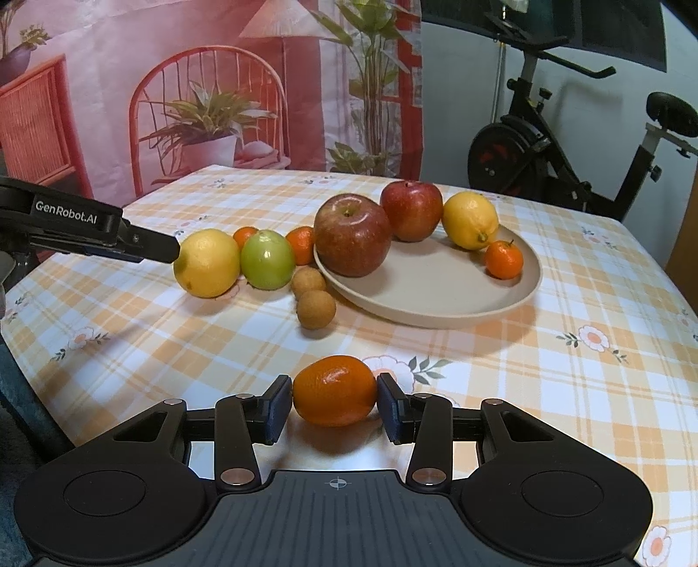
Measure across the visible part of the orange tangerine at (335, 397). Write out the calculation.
Real span: about 3.0 cm
Edge pixels: (335, 355), (335, 427)
Span in pixels = 427 - 355 = 72 px
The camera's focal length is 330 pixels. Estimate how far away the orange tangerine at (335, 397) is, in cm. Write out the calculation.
Depth = focal length * real span / span in pixels = 330 * 3.0 / 72 = 13.8 cm
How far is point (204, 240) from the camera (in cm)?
24.3
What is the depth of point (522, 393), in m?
0.170
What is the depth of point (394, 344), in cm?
21.3
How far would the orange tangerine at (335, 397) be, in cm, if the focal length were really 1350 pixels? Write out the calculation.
Depth = focal length * real span / span in pixels = 1350 * 3.0 / 72 = 56.2 cm
